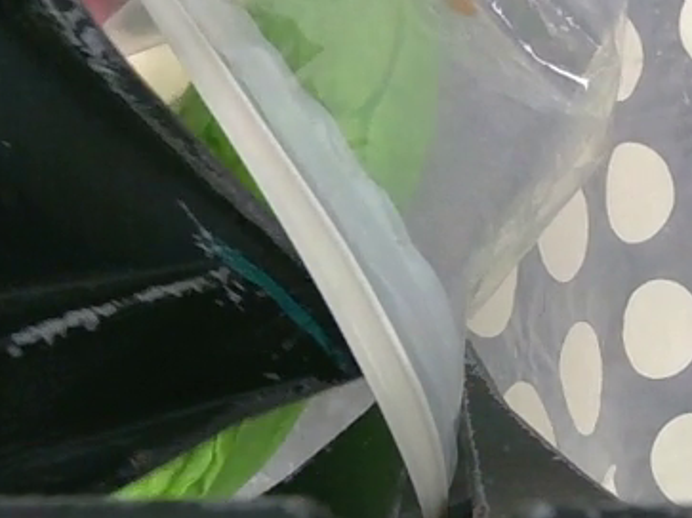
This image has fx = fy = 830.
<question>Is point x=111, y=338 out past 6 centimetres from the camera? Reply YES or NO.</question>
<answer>YES.</answer>
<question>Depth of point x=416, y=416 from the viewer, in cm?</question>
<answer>10.1 centimetres.</answer>
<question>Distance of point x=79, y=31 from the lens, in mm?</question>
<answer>93 millimetres.</answer>
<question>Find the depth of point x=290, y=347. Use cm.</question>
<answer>12.9 centimetres.</answer>
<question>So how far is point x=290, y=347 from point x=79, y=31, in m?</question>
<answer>0.056 metres.</answer>
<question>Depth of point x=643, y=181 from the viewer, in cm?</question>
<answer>30.1 centimetres.</answer>
